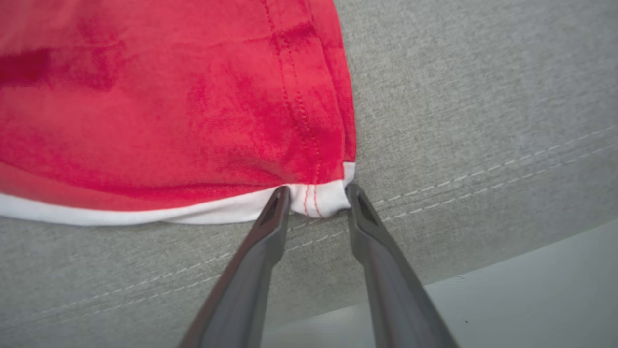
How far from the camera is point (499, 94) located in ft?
0.330

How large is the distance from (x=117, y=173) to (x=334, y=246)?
107 millimetres

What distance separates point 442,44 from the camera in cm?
10.1

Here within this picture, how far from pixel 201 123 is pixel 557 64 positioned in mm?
160

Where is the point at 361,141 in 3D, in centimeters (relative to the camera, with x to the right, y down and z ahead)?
(2.2, -1.3, 10.3)

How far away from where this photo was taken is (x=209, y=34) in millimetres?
109

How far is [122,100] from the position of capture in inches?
4.33

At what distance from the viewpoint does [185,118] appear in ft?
0.356

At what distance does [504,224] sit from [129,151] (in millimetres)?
175

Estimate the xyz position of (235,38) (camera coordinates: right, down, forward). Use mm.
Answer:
(-34, -62, 108)

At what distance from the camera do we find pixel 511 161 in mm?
102

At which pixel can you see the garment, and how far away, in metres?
(145, 97), 0.109 metres

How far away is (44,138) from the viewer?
0.106 m

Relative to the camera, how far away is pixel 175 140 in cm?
11.0

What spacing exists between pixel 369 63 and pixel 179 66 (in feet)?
0.285
